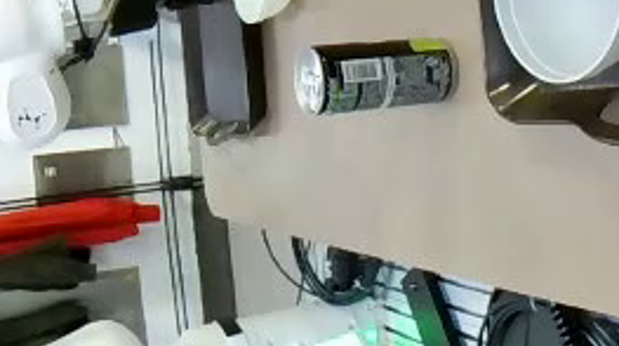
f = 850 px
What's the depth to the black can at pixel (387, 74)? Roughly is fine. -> Around 24in.
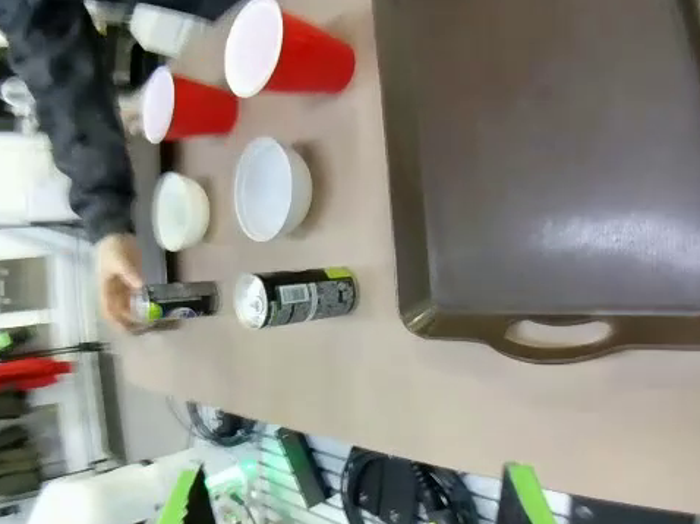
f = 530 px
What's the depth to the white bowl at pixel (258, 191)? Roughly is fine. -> Around 24in.
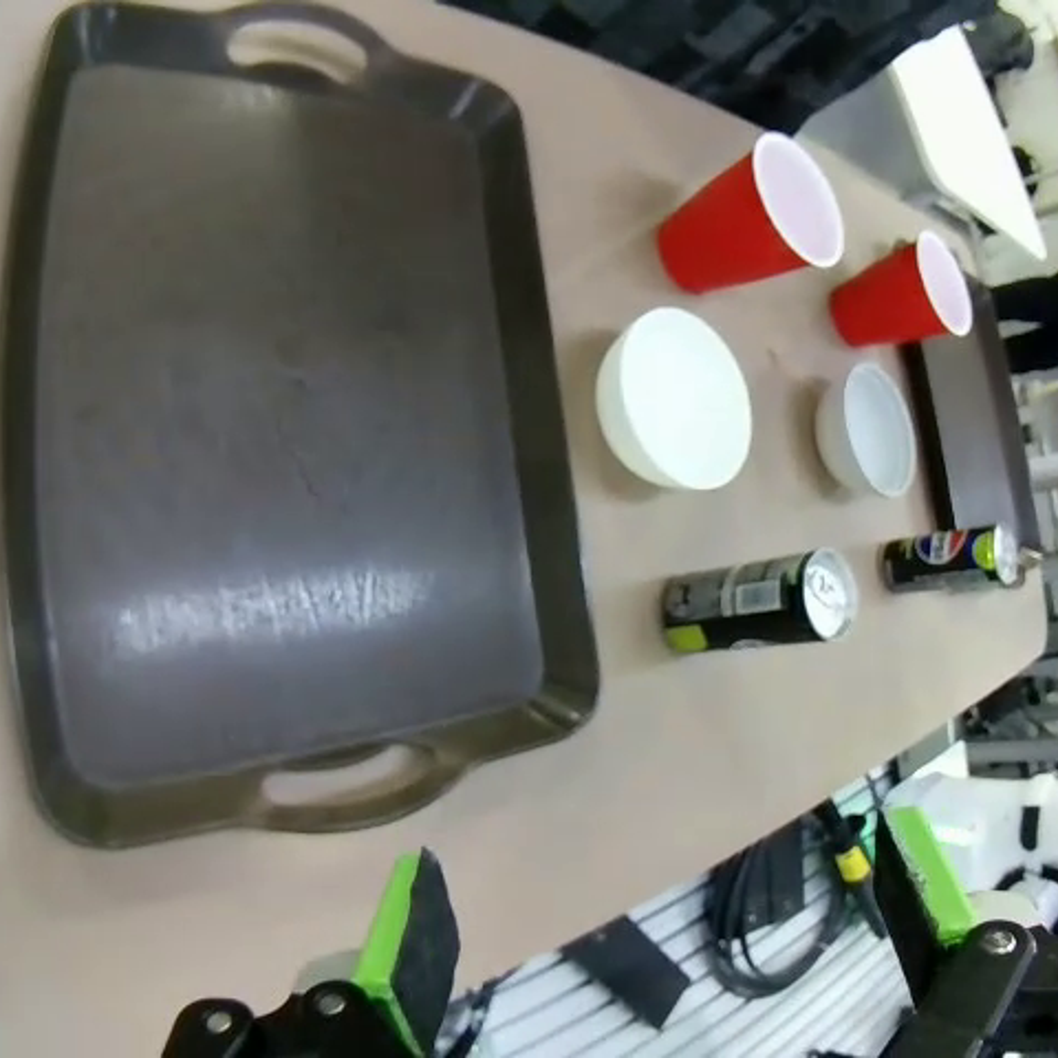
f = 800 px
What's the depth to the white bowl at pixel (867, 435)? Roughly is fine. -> Around 25in.
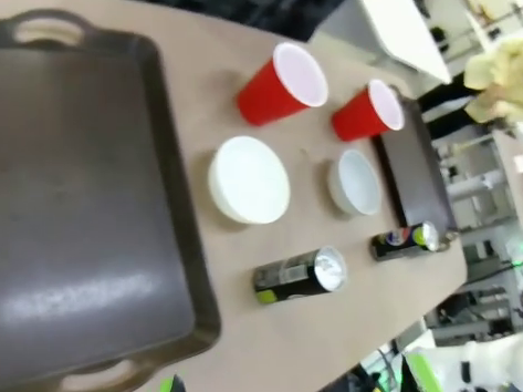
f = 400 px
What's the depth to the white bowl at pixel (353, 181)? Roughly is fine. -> Around 26in.
